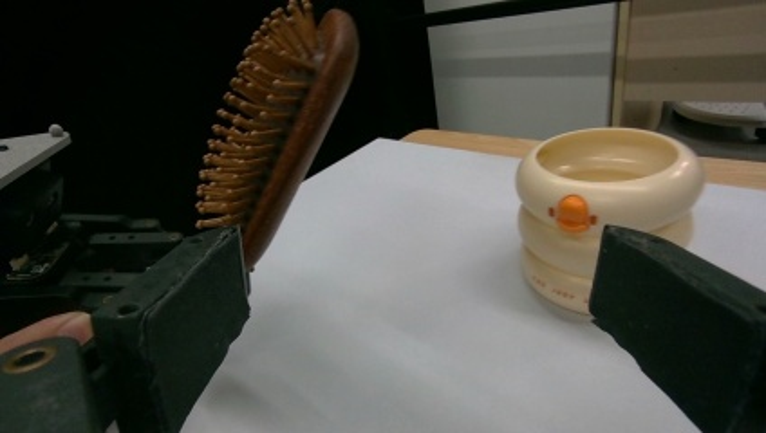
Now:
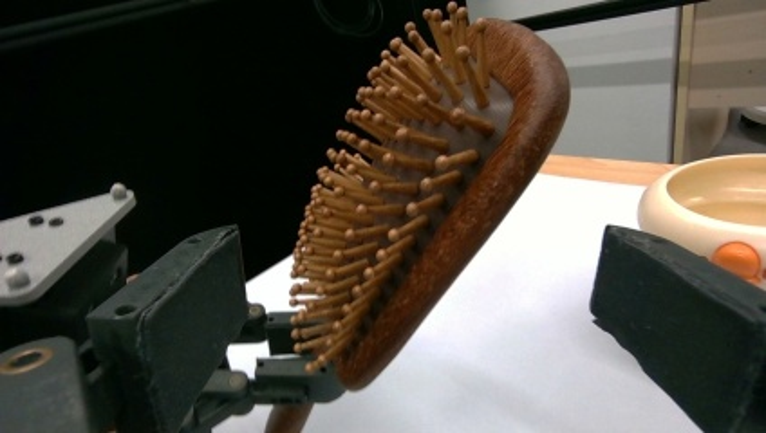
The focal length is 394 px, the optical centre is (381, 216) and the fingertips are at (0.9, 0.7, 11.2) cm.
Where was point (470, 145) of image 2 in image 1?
[302, 80]
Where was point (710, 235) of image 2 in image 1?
[557, 190]
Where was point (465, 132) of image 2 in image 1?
[300, 72]
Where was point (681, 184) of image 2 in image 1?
[556, 153]
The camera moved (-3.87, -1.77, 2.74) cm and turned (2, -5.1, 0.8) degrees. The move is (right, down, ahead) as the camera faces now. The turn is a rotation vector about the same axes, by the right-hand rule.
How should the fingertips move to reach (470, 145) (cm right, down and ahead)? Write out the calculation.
Match in image 1: (302, 80)
Lens distortion: small
Corrected for the turn = (302, 80) rotated by (-2, 5.1, -0.8) degrees = (337, 98)
Shift in x = 337 - 470 = -133 px
Pixels from centre = 337 - 381 = -44 px
Depth = (focal length * move right - pixels from centre * move ahead) / shift = (394 * (-3.87) - (-44) * 2.74) / (-133) = (-1524.78 - (-120.56)) / (-133) = -1404.22 / (-133) = 10.6 cm
Right of the camera = (x - centre x) * depth / focal length = (470 - 381) * 10.6 / 394 = 2.4 cm
Down from the camera = (y - centre y) * depth / focal length = (145 - 216) * 10.6 / 394 = -1.9 cm
From the fingertips = (right, down, depth) - fingertips = (2.4, -1.9, 10.6) - (0.9, 0.7, 11.2) = (1.5, -2.6, -0.6) cm
Between the fingers? no
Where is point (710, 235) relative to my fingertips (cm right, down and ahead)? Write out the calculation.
Match in image 1: (557, 190)
Lens distortion: small
Corrected for the turn = (557, 190) rotated by (-2, 5.1, -0.8) degrees = (600, 200)
Shift in x = 600 - 710 = -110 px
Pixels from centre = 600 - 381 = 219 px
Depth = (focal length * move right - pixels from centre * move ahead) / shift = (394 * (-3.87) - 219 * 2.74) / (-110) = (-1524.78 - 600.06) / (-110) = -2124.84 / (-110) = 19.3 cm
Right of the camera ≈ 16.3 cm
Down from the camera ≈ 1.0 cm
From the fingertips = (right, down, depth) - fingertips = (16.3, 1.0, 19.3) - (0.9, 0.7, 11.2) = (15.4, 0.3, 8.1) cm
Between the fingers? no
